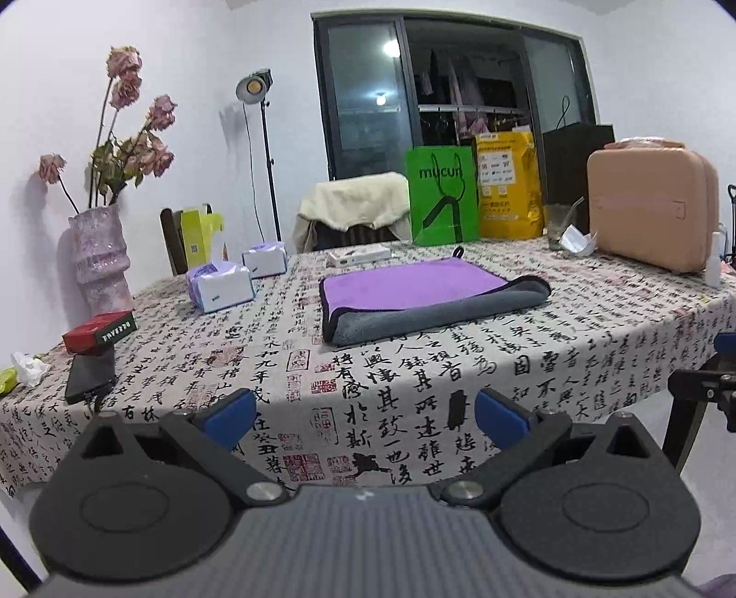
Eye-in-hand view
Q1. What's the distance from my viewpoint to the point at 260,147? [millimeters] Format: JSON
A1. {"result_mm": 1830}

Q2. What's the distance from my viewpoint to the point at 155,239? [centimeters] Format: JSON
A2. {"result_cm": 95.4}

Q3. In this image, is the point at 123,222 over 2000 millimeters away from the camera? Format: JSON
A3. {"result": false}

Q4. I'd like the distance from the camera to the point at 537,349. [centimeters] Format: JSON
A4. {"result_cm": 29.7}

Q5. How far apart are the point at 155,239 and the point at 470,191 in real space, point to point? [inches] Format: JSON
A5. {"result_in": 38.4}

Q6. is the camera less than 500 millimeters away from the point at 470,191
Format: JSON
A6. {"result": false}

